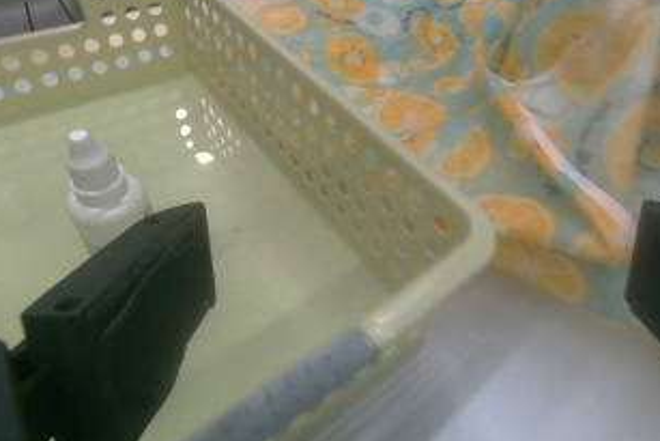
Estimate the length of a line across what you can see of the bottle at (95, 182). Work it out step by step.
Real size ≈ 2.8 cm
Endpoints: (66, 204), (119, 166)
Apparent size = √((119 − 66)² + (204 − 166)²) = 65 px
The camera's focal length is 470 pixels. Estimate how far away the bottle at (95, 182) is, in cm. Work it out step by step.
Depth = focal length × real size ÷ apparent size = 470 × 2.8 ÷ 65 = 20.2 cm
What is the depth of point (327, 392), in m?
0.12
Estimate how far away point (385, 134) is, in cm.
20.2
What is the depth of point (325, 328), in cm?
22.4
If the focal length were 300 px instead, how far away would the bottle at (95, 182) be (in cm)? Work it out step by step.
Depth = focal length × real size ÷ apparent size = 300 × 2.8 ÷ 65 = 12.9 cm
